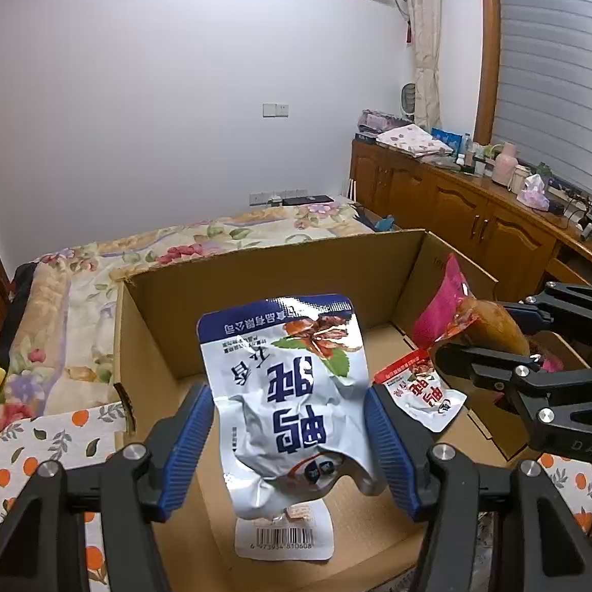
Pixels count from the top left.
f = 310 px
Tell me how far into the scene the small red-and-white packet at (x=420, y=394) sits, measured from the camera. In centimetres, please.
27.6 cm
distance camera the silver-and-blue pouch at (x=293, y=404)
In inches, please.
4.1 in
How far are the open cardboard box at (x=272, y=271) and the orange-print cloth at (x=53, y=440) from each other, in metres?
0.272 m
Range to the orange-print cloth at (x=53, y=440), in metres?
0.220 m
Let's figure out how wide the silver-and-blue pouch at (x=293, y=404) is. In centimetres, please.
5.5 cm
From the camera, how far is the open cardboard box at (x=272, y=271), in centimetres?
27.0 cm
